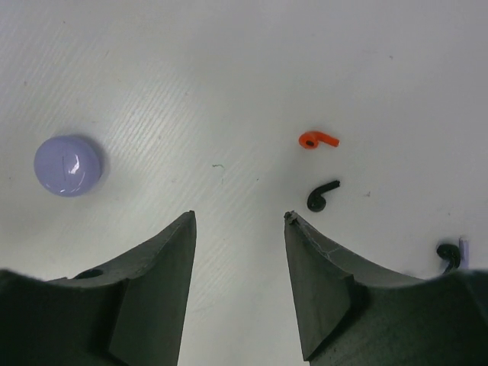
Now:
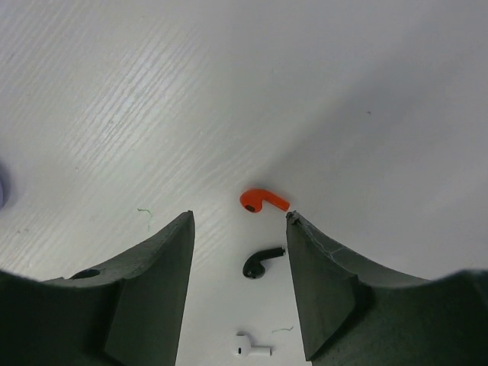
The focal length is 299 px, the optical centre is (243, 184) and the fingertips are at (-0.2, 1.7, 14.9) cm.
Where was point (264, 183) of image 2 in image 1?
[316, 125]
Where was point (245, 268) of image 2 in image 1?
[309, 201]
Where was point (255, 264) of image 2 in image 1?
[316, 198]
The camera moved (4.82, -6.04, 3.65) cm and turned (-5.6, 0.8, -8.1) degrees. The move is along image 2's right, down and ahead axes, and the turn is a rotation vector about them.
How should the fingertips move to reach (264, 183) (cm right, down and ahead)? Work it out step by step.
In image 1: (316, 125)
Lens distortion: small
With the camera's turn undone = (316, 125) rotated by (5.6, -0.8, 8.1) degrees = (323, 105)
Shift in y = 105 − 183 = -78 px
Pixels from centre = 105 − 184 = -79 px
Depth = (focal length × move down − pixels from centre × move ahead) / shift = (299 × (-6.04) − (-79) × 3.65) / (-78) = (-1805.96 − (-288.35)) / (-78) = -1517.61 / (-78) = 19.5 cm
Right of the camera = (x − centre x) × depth / focal length = (264 − 243) × 19.5 / 299 = 1.4 cm
Down from the camera = (y − centre y) × depth / focal length = (183 − 184) × 19.5 / 299 = -0.1 cm
From the fingertips = (right, down, depth) − fingertips = (1.4, -0.1, 19.5) − (-0.2, 1.7, 14.9) = (1.6, -1.8, 4.6) cm
Between the fingers? no
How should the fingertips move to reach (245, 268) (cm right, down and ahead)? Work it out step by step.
In image 1: (309, 201)
Lens distortion: small
With the camera's turn undone = (309, 201) rotated by (5.6, -0.8, 8.1) degrees = (304, 181)
Shift in y = 181 − 268 = -87 px
Pixels from centre = 181 − 184 = -3 px
Depth = (focal length × move down − pixels from centre × move ahead) / shift = (299 × (-6.04) − (-3) × 3.65) / (-87) = (-1805.96 − (-10.95)) / (-87) = -1795.01 / (-87) = 20.6 cm
Right of the camera = (x − centre x) × depth / focal length = (245 − 243) × 20.6 / 299 = 0.1 cm
Down from the camera = (y − centre y) × depth / focal length = (268 − 184) × 20.6 / 299 = 5.8 cm
From the fingertips = (right, down, depth) − fingertips = (0.1, 5.8, 20.6) − (-0.2, 1.7, 14.9) = (0.3, 4.1, 5.7) cm
Between the fingers? no
